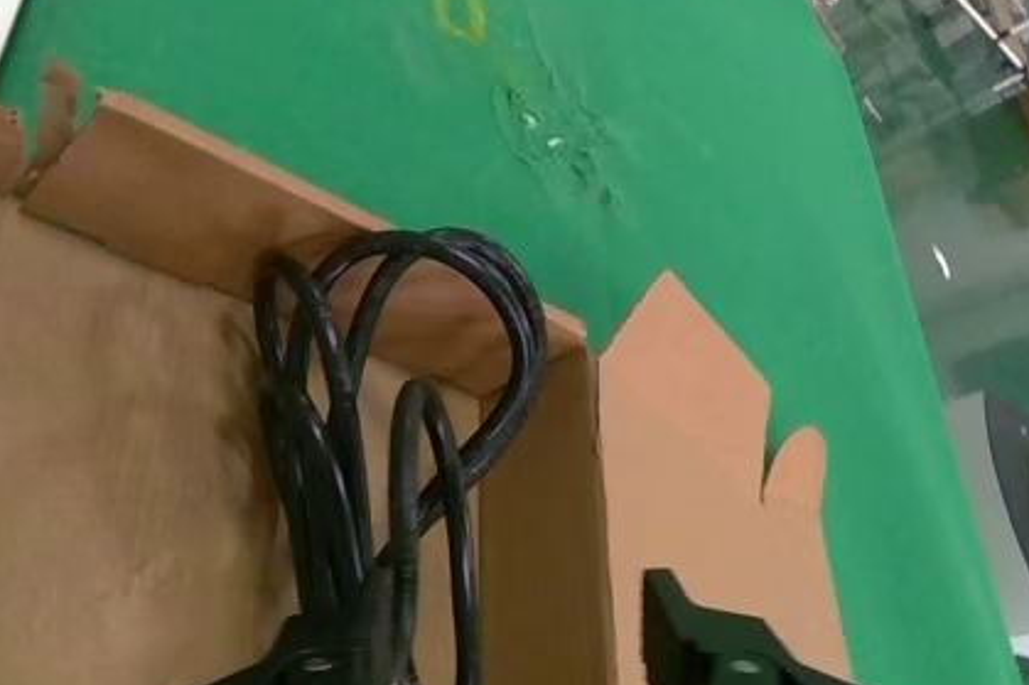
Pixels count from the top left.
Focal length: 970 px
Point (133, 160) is 5 centimetres above the table.
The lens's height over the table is 25 centimetres.
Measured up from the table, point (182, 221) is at 3 centimetres.
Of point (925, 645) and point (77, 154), point (77, 154) is higher.
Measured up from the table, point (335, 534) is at 4 centimetres.
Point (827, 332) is 0 centimetres above the table.
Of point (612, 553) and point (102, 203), point (102, 203) is lower.
